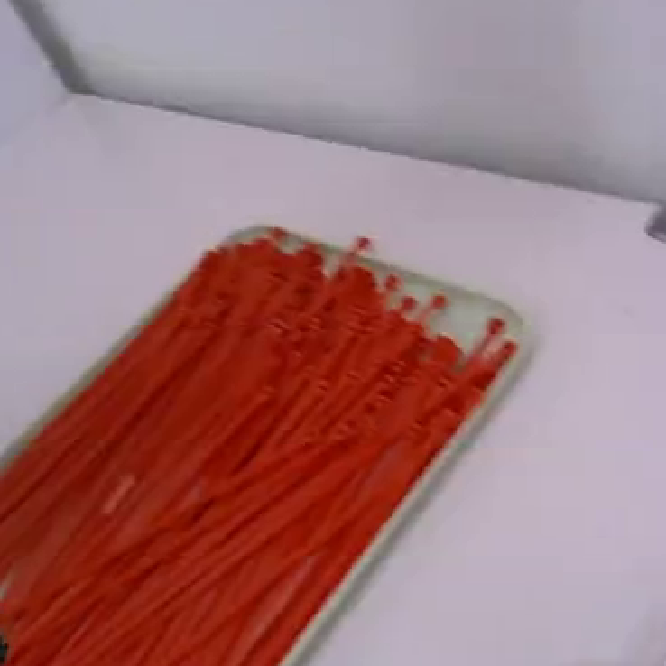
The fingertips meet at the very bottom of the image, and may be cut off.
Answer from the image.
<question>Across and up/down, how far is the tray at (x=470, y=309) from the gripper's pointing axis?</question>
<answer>3.2 inches right and 2.9 inches down</answer>
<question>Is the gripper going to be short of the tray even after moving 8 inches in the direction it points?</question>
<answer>yep</answer>
